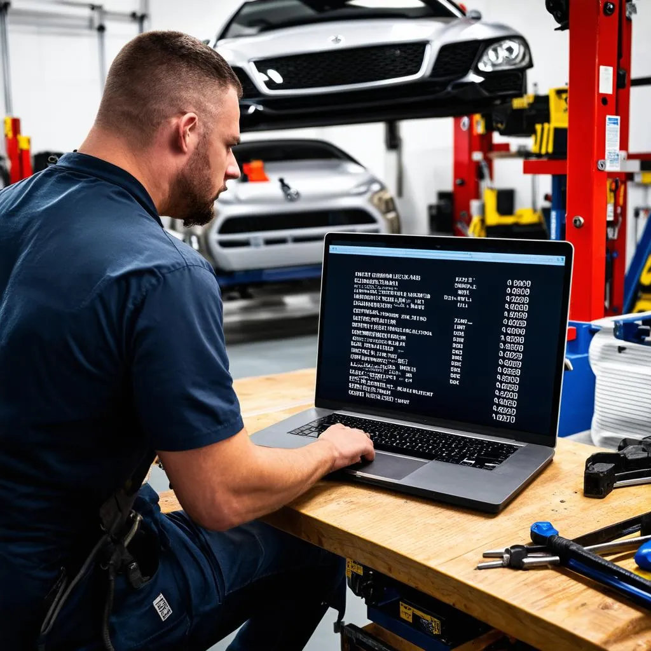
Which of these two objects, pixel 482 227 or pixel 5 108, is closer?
pixel 482 227

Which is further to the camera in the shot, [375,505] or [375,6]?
[375,6]

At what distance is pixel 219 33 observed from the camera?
14.4ft

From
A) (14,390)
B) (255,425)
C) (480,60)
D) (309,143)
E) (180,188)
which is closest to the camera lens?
(14,390)

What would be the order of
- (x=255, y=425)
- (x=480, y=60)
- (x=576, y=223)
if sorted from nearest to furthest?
(x=255, y=425), (x=576, y=223), (x=480, y=60)

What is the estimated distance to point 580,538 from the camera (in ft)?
3.08

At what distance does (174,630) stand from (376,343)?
0.63 m

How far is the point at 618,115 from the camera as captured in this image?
2.41 meters

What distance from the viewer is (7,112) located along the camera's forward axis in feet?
26.1

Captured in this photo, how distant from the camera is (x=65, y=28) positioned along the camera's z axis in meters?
8.19

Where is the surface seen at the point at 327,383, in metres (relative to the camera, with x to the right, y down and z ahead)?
(0.00, 0.12, 1.58)

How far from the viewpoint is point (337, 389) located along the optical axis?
157cm

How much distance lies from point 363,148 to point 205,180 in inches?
331

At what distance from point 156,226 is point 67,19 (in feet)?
26.5

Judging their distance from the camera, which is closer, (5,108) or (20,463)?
(20,463)

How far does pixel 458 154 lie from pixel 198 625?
627 centimetres

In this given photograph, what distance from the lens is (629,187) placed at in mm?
6652

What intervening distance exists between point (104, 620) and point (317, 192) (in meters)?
4.54

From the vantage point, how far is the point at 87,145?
1.16 meters

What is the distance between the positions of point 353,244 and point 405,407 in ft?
1.11

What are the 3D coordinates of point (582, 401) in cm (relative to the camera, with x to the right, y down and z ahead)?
(61, 18, 187)

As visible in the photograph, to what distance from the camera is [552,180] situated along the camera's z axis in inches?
171

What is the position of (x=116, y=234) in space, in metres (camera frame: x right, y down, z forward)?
(-0.28, -0.12, 1.04)
